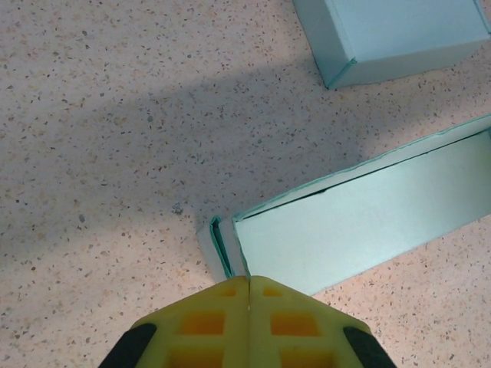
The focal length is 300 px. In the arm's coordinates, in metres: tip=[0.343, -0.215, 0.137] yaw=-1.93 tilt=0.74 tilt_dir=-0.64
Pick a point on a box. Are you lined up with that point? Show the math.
Box: pixel (372, 41)
Going straight down, the gripper lands at: (207, 271)
Error right in the picture ≈ 0.117 m
Error up in the picture ≈ 0.174 m
Picture right, in the arm's axes = (cos(yaw), sin(yaw)) = (cos(-1.93), sin(-1.93)) = (-0.352, -0.936)
Picture up, in the arm's axes = (-sin(yaw), cos(yaw)) = (0.936, -0.352)
Move = error right * picture right + error up * picture up = 0.117 * (-0.352, -0.936) + 0.174 * (0.936, -0.352) = (0.122, -0.171) m
Target = tip + move = (0.343, -0.215) + (0.122, -0.171) = (0.465, -0.386) m
Length of the move = sqrt(0.122^2 + (-0.171)^2) = 0.210 m
Lined up (within 0.02 m)? 0.210 >= 0.02, so no
